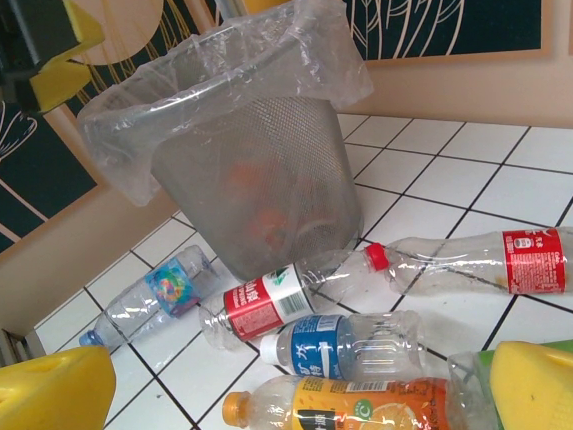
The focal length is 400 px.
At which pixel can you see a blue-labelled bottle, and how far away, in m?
(323, 342), 0.359 m

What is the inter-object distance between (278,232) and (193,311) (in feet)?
0.599

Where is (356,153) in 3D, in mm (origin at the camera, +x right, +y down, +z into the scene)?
(125, -110, 706)

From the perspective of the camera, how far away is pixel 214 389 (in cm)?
43.8

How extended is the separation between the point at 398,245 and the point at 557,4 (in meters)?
0.360

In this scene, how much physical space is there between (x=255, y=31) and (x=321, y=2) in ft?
0.445

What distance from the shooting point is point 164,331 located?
0.541 metres

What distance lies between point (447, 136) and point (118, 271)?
2.002 ft

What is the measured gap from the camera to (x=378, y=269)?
447mm

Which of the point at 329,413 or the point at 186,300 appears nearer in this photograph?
the point at 329,413

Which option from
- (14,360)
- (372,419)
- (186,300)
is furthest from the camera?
(14,360)

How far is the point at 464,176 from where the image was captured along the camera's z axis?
553 millimetres

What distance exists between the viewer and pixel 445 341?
1.248ft

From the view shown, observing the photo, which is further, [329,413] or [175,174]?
[175,174]

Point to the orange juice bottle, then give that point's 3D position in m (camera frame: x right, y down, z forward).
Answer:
(368, 415), at (0.062, 0.152, 0.295)

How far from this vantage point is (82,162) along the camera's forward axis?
0.731m

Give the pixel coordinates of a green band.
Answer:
[487, 361]

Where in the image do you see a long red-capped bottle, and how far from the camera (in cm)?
[473,260], 38.3 cm

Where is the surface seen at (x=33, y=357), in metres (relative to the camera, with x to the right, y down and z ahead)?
(-0.395, 0.223, 0.615)

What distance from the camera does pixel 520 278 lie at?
1.171 feet

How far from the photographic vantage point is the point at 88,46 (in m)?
0.322
